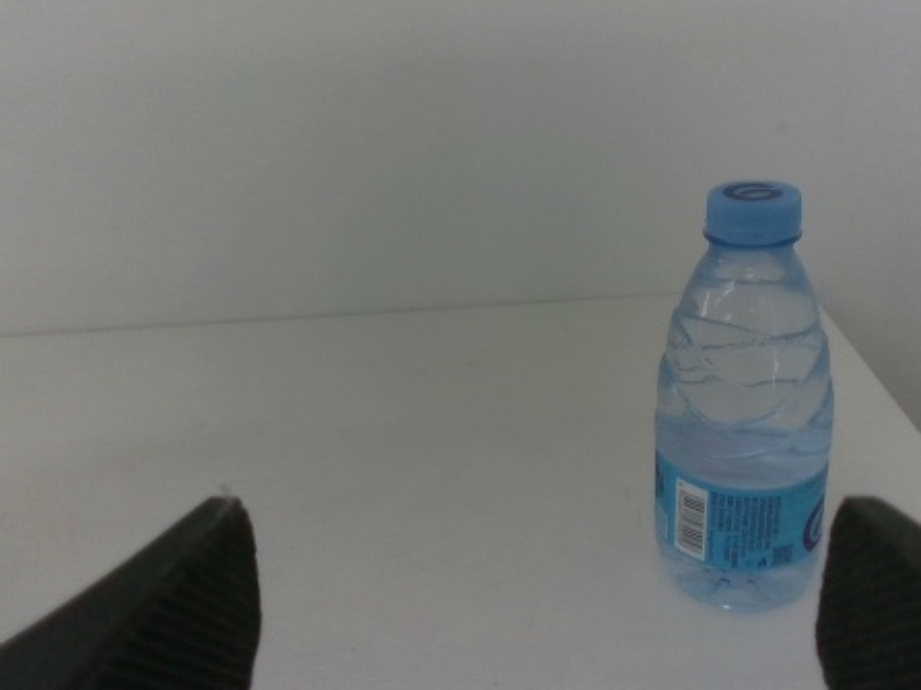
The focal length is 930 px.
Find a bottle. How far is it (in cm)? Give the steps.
Position in the image: (744, 400)
Edges: (733, 610), (757, 183)
Apparent span = √((757 − 733)² + (610 − 183)²) = 428 px
Actual span ≈ 16.5 cm
Distance = focal length × actual span ÷ apparent span = 930 × 16.5 ÷ 428 = 35.9 cm
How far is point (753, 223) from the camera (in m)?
0.315
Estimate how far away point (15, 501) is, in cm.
45.2
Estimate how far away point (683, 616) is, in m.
0.366
